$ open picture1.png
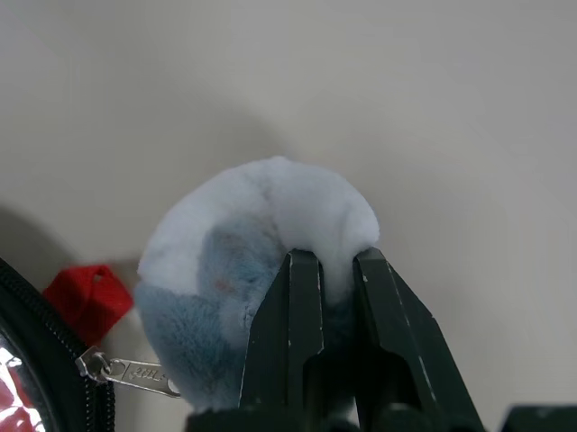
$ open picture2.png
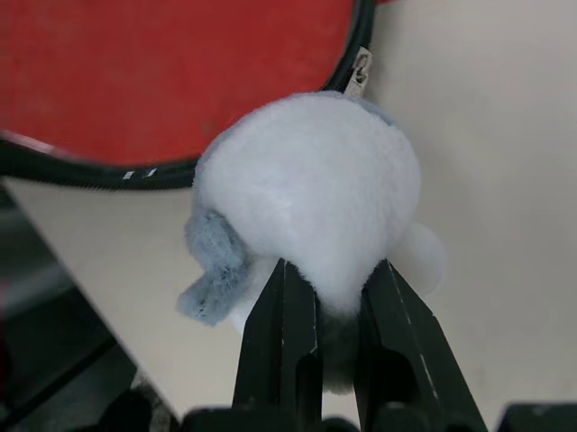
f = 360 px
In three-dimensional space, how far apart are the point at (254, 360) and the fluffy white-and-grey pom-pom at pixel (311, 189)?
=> around 0.034 metres
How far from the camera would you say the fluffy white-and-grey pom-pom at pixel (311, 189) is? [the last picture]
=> around 0.073 metres
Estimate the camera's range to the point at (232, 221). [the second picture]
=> around 0.085 metres
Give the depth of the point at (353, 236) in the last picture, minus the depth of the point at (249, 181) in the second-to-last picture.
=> -0.023 metres
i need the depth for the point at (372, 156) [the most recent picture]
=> around 0.077 metres
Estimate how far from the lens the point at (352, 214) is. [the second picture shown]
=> around 0.072 metres
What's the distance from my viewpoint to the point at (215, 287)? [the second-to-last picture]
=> around 0.088 metres
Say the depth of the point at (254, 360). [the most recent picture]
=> around 0.061 metres
